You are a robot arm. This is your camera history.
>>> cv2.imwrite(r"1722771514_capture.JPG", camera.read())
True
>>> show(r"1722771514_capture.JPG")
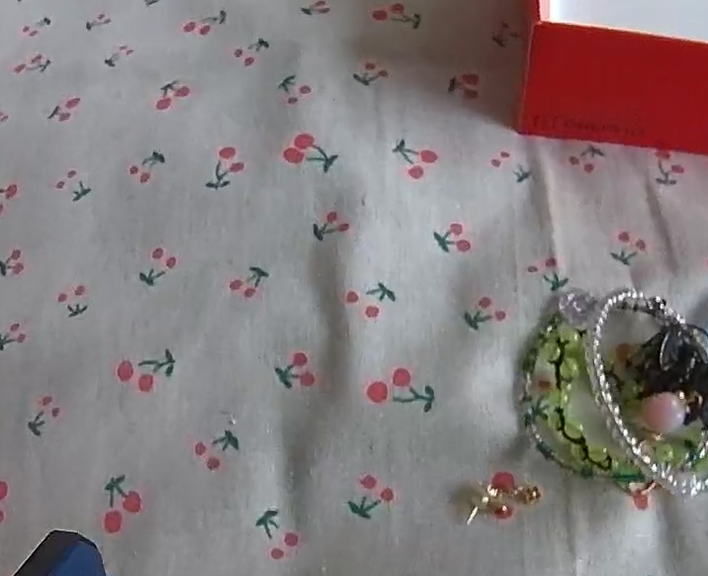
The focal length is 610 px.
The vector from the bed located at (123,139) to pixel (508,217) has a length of 0.144 metres.
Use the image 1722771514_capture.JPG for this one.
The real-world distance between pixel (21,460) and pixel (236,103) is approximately 0.146 metres.
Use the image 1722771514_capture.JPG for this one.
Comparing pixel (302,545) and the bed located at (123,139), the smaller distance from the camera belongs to pixel (302,545).
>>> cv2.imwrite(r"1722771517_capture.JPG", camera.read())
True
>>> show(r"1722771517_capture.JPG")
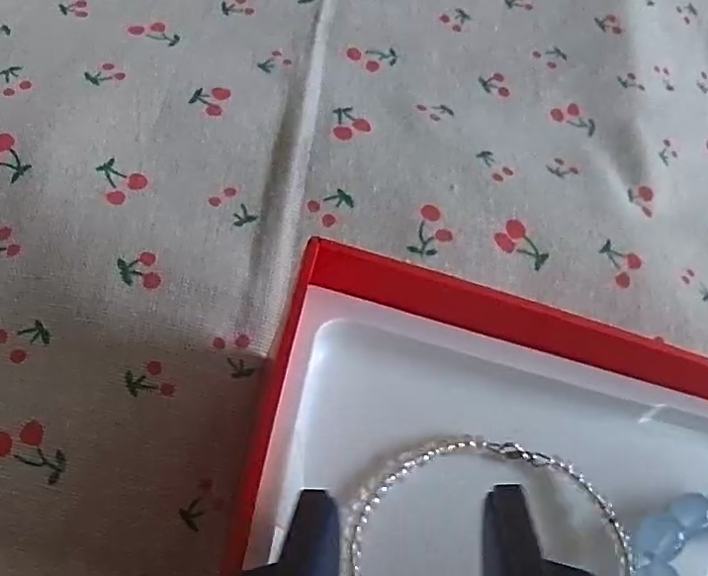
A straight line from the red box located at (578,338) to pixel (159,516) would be 0.104 metres long.
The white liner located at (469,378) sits 0.158 metres from the camera.
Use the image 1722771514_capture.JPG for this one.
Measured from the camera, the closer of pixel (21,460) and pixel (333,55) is pixel (21,460).
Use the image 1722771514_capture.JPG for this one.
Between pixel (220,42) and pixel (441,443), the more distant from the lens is pixel (220,42).
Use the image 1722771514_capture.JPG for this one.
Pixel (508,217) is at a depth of 0.236 metres.
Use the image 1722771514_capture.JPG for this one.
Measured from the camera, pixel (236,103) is 0.261 metres away.
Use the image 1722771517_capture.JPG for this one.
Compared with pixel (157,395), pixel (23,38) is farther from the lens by 0.045 metres.
